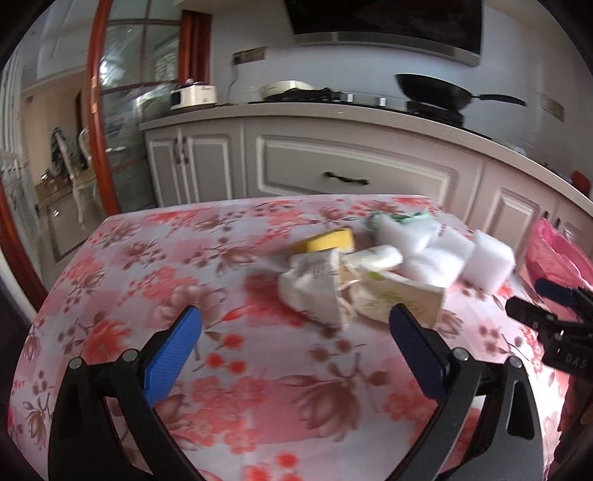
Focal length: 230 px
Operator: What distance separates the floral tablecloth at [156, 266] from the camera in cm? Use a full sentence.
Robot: The distance from the camera to the floral tablecloth at [156, 266] comes out to 27 cm.
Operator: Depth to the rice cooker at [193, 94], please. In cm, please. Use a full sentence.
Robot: The distance from the camera to the rice cooker at [193, 94] is 98 cm.
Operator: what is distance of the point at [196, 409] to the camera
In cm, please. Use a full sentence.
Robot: The estimated depth of the point at [196, 409] from the camera is 13 cm.
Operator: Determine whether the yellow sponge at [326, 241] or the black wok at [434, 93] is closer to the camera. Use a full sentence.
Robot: Of the yellow sponge at [326, 241] and the black wok at [434, 93], the shallower in depth is the yellow sponge.
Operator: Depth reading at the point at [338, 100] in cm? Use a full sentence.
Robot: The distance from the camera to the point at [338, 100] is 60 cm.
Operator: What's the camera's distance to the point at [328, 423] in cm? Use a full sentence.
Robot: From the lens, the point at [328, 423] is about 13 cm away.
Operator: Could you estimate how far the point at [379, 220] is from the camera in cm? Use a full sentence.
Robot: From the lens, the point at [379, 220] is about 29 cm away.
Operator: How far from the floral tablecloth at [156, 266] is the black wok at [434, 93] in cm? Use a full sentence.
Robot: Measured point to point, the black wok at [434, 93] and the floral tablecloth at [156, 266] are 84 cm apart.
